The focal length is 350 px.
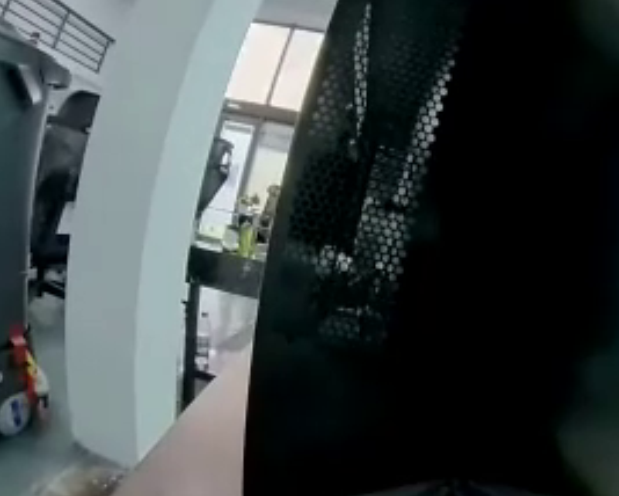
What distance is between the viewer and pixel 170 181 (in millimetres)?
994

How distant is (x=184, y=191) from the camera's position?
1072 mm

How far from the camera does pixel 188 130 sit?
999 millimetres

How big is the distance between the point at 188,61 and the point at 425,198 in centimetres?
91.6

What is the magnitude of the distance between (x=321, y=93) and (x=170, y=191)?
89.6 centimetres

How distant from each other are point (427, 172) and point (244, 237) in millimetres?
1371

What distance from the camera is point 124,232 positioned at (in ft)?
3.121

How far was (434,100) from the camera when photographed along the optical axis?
0.186 metres

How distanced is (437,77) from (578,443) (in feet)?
0.877

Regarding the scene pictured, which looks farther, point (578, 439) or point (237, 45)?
point (237, 45)

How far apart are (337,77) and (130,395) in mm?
1117

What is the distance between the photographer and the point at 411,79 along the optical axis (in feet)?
0.615

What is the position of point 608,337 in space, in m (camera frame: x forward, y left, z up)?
(0.168, -0.193, -0.055)

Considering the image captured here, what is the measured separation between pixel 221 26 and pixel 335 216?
1002 millimetres

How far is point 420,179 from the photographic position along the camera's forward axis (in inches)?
7.42

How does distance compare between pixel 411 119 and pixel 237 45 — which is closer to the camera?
pixel 411 119

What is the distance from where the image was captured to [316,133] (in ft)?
0.648

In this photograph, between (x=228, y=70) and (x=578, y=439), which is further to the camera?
(x=228, y=70)

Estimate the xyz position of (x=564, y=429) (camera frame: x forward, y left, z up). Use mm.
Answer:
(175, -169, -125)

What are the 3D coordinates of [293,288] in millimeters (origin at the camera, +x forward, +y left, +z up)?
(204, 10, -22)

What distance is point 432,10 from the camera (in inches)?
7.23
